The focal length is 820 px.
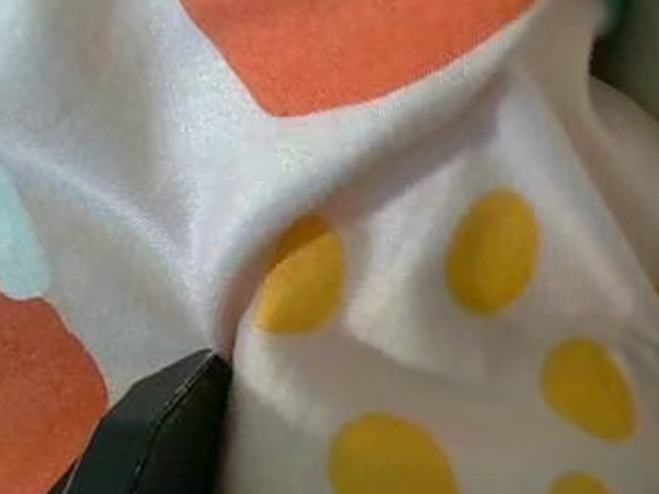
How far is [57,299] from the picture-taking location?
10.8 cm

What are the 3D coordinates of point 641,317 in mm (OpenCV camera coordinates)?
(44, 10, 110)

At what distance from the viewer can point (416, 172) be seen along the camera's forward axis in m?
0.10

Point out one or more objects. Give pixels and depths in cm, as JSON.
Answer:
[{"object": "yellow-dotted pillow cloth", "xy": [426, 440], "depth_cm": 9.7}]

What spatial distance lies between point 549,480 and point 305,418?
0.100 feet

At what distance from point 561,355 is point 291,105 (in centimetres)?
4.8

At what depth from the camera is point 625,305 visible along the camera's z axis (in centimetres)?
11.0

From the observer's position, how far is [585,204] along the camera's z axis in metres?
0.11

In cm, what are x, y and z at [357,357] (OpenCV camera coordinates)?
(0.4, 1.4, 10.1)

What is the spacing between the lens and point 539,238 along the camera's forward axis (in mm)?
103

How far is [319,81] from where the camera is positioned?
0.10 metres

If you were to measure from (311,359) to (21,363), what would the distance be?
0.04 meters

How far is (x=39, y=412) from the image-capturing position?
0.12 m

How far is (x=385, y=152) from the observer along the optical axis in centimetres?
10.3

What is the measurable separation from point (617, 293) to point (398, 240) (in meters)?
0.03
